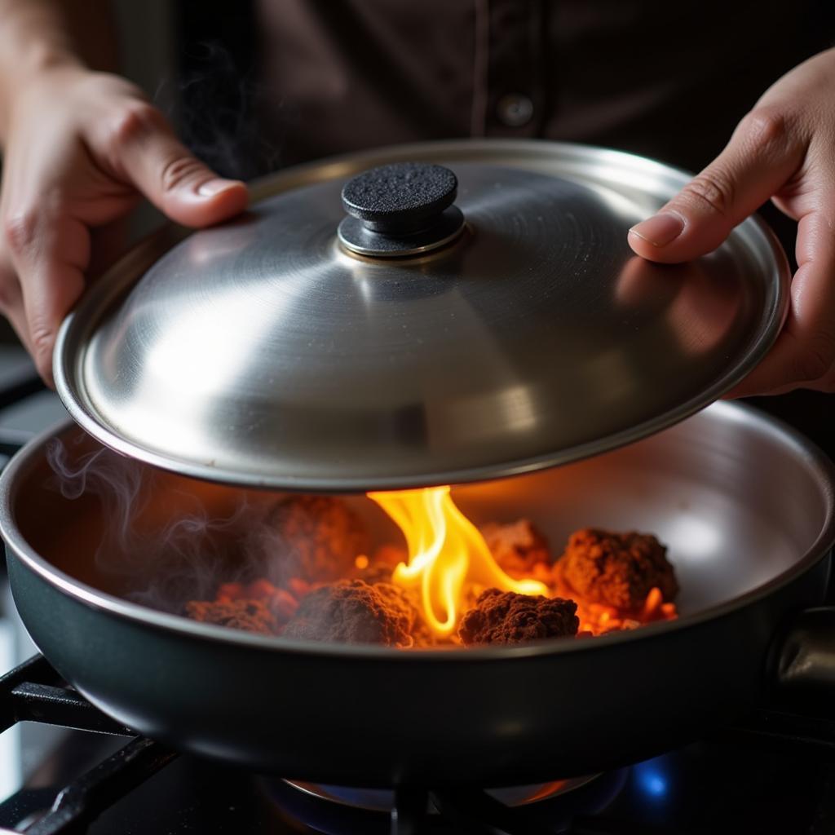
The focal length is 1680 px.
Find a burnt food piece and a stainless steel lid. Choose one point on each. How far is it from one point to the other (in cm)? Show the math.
Burnt food piece: at (355, 615), depth ≈ 59.5 cm
Stainless steel lid: at (416, 320), depth ≈ 55.8 cm
Difference across the image ≈ 10.4 cm
Depth difference = 59.5 − 55.8 = 3.7 cm
Total distance = √(difference across the image² + depth difference²) = √(10.4² + 3.7²) = 11.0 cm
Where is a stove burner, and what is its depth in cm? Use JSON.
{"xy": [389, 794], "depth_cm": 59.5}
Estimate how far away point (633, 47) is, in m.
0.825
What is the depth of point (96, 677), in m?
0.547
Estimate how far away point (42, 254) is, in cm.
69.9
